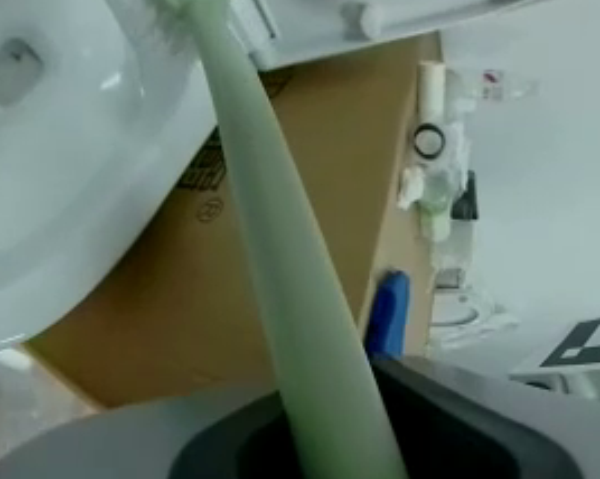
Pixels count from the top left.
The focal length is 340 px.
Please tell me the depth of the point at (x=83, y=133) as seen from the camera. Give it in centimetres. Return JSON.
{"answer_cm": 44.0}
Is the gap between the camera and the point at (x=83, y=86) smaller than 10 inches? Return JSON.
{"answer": false}
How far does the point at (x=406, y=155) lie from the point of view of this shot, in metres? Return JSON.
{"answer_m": 0.391}
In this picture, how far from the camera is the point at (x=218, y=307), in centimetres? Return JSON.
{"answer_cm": 33.0}
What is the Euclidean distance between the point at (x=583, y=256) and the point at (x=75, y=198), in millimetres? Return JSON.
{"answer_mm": 1404}
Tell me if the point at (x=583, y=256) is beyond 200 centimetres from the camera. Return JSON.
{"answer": false}
